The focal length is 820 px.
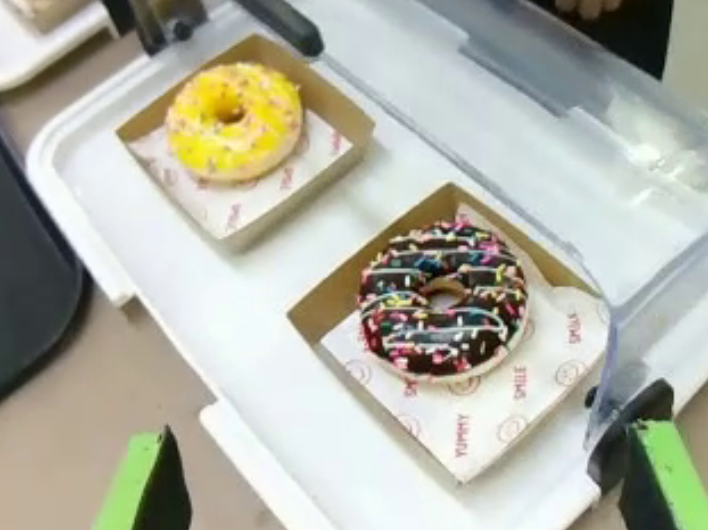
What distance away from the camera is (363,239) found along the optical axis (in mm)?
514

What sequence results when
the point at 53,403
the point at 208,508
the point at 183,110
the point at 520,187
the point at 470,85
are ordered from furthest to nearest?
the point at 183,110 > the point at 53,403 > the point at 208,508 > the point at 470,85 > the point at 520,187

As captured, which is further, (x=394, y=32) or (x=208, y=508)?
(x=208, y=508)

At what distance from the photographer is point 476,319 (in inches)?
16.81

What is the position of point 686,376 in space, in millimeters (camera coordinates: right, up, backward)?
(171, -61, -402)

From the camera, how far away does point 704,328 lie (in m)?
0.418

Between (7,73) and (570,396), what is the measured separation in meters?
0.514

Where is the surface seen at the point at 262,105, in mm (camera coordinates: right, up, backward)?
(-62, 106, -546)

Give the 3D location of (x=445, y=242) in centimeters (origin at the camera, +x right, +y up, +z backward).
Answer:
(5.0, 1.2, -45.6)

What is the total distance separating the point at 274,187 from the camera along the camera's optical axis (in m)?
0.547

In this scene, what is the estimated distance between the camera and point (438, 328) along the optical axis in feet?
1.408

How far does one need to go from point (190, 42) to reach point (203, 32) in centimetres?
1.3

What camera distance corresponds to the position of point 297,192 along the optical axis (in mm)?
514

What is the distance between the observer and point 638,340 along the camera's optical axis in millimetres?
321

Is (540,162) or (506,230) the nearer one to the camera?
(540,162)

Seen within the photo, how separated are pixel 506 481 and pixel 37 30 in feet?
1.822

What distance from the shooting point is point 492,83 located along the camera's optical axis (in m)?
0.343

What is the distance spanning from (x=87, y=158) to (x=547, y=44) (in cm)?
37.4

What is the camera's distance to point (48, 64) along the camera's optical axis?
675mm

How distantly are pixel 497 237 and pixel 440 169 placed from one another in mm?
92

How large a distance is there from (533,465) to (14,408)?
0.325 m

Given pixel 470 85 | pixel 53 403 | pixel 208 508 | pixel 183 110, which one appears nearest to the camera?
pixel 470 85

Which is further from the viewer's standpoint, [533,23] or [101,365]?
[101,365]
